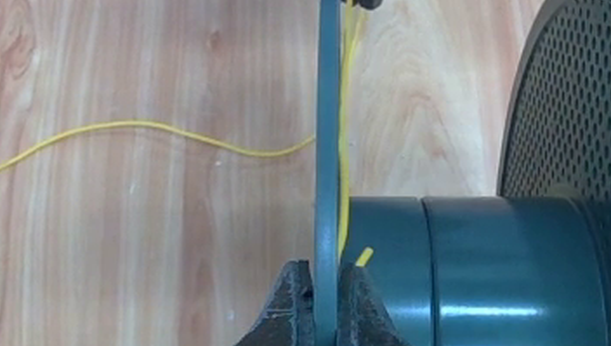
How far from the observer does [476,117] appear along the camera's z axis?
1.096ft

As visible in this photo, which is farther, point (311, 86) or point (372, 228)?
point (311, 86)

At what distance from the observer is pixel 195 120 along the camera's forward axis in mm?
350

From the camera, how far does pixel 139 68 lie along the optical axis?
1.194 ft

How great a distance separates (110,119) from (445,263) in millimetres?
228

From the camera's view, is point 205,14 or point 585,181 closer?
point 585,181

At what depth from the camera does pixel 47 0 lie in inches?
15.13

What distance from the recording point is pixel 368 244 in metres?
0.17

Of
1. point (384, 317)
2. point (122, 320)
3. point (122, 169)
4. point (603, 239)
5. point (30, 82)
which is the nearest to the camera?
point (384, 317)

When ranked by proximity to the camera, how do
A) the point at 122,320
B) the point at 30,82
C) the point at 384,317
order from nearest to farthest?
1. the point at 384,317
2. the point at 122,320
3. the point at 30,82

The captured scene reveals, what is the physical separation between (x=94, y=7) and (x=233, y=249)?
147 millimetres

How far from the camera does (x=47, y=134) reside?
14.06 inches

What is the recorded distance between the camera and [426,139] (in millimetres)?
333

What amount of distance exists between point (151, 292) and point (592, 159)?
210 millimetres

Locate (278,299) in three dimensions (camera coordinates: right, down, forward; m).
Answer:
(-0.004, 0.021, 0.123)

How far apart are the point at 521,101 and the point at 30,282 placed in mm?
229

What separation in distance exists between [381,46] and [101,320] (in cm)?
17.6

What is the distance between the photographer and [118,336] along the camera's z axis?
31.8 centimetres

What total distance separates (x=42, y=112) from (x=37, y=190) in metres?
0.04

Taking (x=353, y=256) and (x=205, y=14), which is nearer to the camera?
(x=353, y=256)

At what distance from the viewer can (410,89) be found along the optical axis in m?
0.34

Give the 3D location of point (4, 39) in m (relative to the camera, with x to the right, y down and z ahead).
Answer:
(-0.149, -0.066, 0.379)

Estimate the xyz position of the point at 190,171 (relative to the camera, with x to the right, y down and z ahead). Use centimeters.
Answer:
(-5.2, -0.1, 34.1)
